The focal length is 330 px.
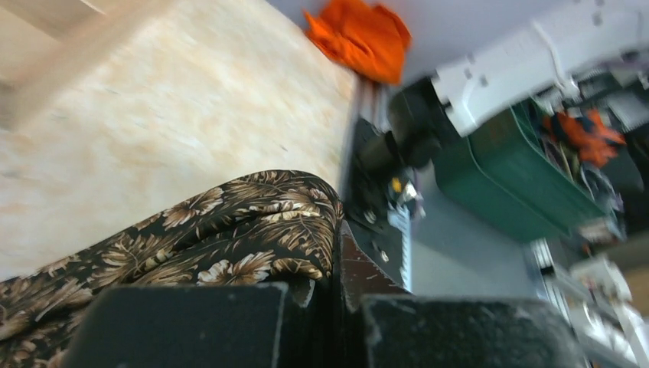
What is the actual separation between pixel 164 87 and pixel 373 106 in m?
0.358

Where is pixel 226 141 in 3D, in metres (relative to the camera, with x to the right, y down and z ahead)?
(-0.111, -0.046, 0.357)

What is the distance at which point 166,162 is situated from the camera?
302 mm

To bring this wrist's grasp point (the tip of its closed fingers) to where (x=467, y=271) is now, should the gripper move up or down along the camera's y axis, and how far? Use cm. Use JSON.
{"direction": "down", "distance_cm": 11.7}

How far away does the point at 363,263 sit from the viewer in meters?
0.092

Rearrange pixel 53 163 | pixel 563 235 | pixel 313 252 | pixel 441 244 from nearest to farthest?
1. pixel 313 252
2. pixel 53 163
3. pixel 441 244
4. pixel 563 235

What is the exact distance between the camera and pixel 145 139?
30.1 centimetres

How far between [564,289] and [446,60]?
53.0cm

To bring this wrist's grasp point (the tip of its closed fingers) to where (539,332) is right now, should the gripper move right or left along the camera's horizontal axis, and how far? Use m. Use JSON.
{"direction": "right", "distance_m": 0.021}

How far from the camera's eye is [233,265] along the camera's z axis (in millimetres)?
96

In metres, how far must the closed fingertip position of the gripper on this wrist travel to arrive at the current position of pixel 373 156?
0.300

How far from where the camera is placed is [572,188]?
1.779 ft

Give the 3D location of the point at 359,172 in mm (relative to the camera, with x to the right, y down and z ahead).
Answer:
(40, -15, 451)

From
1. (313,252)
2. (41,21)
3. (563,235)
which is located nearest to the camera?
(313,252)

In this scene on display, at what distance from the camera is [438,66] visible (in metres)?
0.676

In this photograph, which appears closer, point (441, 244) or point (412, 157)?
point (412, 157)

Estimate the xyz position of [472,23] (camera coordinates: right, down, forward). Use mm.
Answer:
(266, -299, 610)

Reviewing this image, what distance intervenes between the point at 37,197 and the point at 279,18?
447mm

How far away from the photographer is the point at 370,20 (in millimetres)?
599

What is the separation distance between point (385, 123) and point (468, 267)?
0.279m

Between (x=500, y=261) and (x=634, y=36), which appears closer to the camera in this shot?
(x=634, y=36)

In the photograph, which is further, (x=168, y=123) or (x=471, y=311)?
(x=168, y=123)

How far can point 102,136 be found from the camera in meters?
0.278

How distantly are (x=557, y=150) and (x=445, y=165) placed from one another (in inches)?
8.66

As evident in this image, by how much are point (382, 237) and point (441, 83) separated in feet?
0.650

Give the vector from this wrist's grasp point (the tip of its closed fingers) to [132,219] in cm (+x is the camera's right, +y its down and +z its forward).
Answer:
(-15.7, 0.9, 11.2)

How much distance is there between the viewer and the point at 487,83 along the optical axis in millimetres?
341
